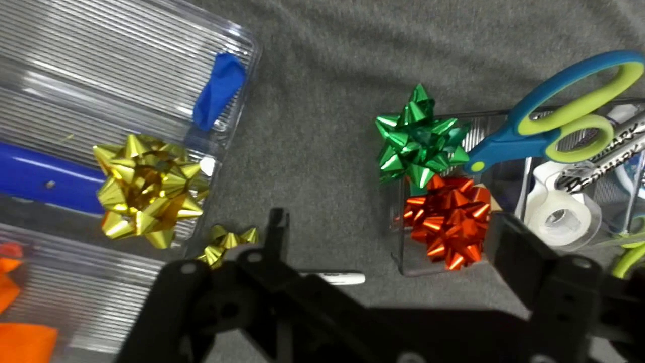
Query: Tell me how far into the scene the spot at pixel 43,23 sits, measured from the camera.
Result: 23.7 cm
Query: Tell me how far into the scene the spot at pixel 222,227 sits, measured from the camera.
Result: 30.9 cm
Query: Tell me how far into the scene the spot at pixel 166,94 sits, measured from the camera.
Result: 26.6 cm
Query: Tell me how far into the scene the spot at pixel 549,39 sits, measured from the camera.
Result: 30.7 cm
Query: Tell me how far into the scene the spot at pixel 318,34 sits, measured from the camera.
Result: 27.4 cm
